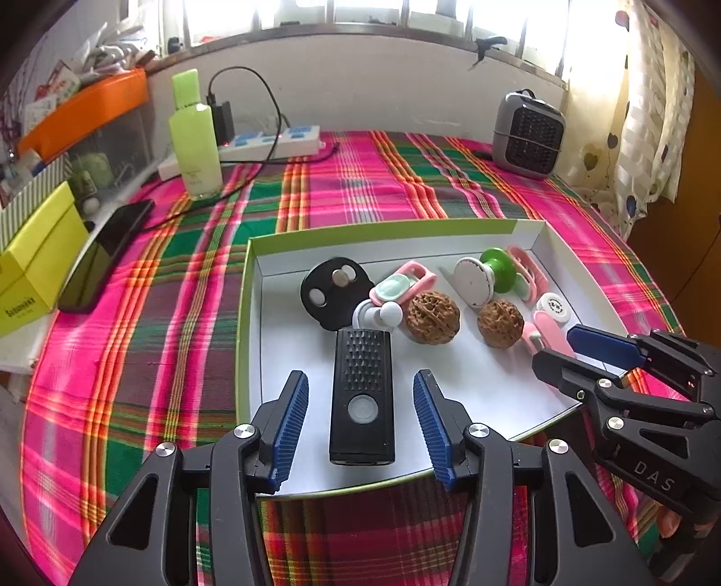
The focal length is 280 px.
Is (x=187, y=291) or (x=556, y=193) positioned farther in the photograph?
(x=556, y=193)

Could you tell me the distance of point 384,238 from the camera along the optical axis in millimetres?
185

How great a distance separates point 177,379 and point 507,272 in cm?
22.1

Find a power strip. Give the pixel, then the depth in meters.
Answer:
(270, 139), 0.320 meters

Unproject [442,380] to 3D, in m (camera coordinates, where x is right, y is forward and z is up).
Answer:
(0.045, 0.145, -0.041)

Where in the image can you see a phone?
[105, 254]

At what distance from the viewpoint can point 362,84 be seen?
406 mm

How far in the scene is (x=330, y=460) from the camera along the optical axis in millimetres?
100

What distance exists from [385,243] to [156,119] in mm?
574

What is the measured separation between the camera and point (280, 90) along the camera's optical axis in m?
0.39

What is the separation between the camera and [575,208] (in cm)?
31.1

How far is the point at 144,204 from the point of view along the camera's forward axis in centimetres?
23.8

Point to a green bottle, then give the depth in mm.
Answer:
[195,137], 211 mm

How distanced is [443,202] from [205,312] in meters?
0.24

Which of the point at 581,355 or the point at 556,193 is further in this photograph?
the point at 556,193

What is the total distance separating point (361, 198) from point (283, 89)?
0.36 meters

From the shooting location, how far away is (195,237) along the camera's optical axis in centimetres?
22.0

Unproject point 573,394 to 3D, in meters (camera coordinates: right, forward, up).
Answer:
(0.101, 0.098, -0.042)

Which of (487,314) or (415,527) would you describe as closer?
(415,527)

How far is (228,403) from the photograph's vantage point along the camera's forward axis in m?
0.13
